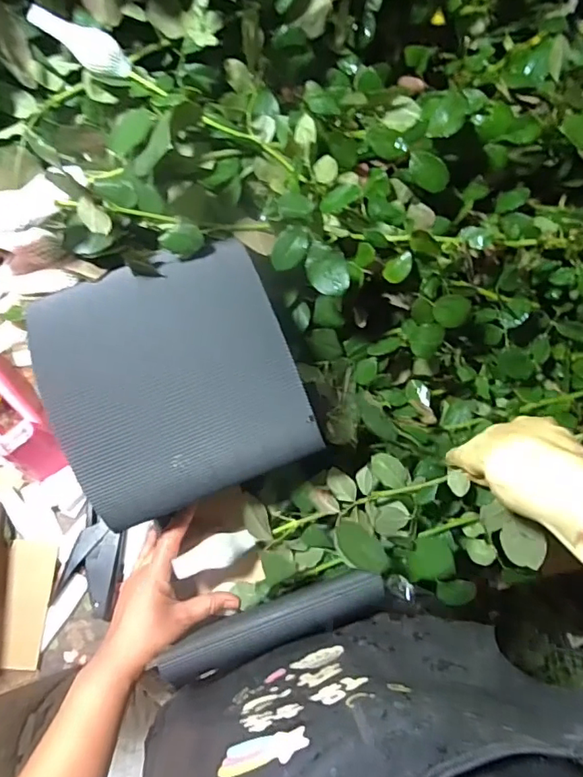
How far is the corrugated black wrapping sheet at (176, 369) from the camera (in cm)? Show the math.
Edges: (42, 405), (284, 317)
Physical size ≈ 23.6 cm
Size in pixels = √((284 - 42)² + (405 - 317)²) = 258 px
Focal length ≈ 510 px
Depth = focal length · physical size / size in pixels = 510 · 23.6 / 258 = 46.7 cm
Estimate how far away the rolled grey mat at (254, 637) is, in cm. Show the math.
Edges: (155, 671), (383, 582)
Physical size ≈ 22.9 cm
Size in pixels = √((383 - 155)² + (671 - 582)²) = 245 px
Depth = focal length · physical size / size in pixels = 510 · 22.9 / 245 = 47.7 cm
